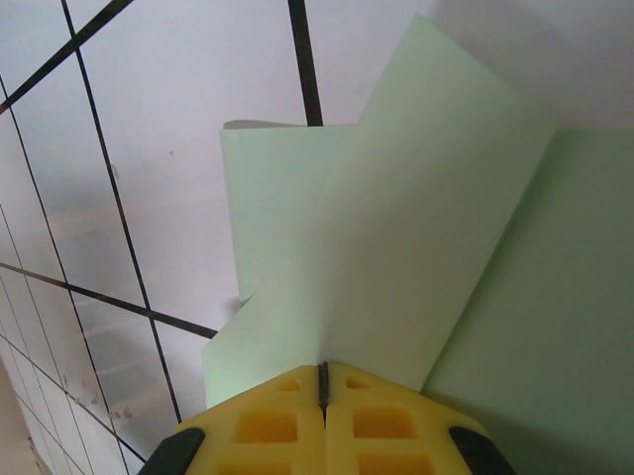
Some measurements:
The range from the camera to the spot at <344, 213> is 7.7 centimeters.
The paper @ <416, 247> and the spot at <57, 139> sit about 16.8 centimeters from each other.
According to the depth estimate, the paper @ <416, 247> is 6.9 centimeters from the camera.
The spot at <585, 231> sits 5.2 centimeters from the camera.
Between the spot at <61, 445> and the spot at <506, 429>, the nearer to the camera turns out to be the spot at <506, 429>.
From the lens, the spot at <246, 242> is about 10.1 centimeters away.
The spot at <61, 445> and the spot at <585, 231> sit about 50.6 centimeters from each other.
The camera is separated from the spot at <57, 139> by 16.7 centimeters.
